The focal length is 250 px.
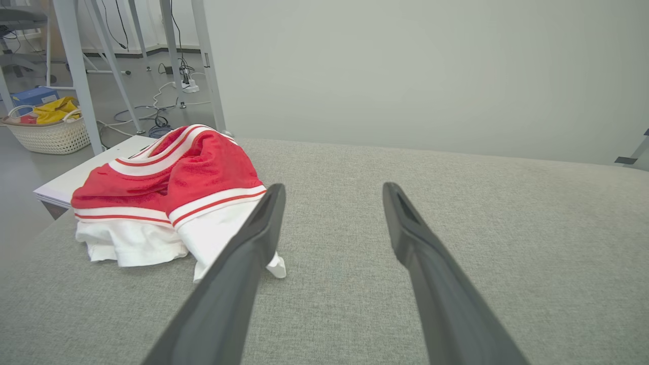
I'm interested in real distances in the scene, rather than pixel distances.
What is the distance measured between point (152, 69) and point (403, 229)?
2834 millimetres

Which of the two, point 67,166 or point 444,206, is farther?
point 67,166

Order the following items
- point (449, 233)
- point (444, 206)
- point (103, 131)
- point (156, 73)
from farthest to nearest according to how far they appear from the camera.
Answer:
point (156, 73) → point (103, 131) → point (444, 206) → point (449, 233)

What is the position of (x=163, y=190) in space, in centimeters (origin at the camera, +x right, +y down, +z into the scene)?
(-18.8, 1.8, 28.7)

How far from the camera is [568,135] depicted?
63.4 centimetres

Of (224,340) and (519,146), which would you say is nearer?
(224,340)

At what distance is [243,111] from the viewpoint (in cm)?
69.3

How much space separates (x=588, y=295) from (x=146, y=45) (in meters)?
3.65

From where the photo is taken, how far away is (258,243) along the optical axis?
7.6cm

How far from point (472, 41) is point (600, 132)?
0.46 meters

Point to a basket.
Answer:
[48,134]

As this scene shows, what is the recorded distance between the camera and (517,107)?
23.89 inches

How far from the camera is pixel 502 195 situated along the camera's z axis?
34.0 centimetres

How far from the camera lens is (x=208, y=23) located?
56.7 cm

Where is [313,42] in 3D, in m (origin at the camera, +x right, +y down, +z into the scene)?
(-0.023, -0.306, 0.569)

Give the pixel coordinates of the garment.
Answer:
(168,202)

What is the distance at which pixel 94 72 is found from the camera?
2.06 m

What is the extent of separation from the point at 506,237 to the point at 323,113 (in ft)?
1.65

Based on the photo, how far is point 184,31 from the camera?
102.51 inches
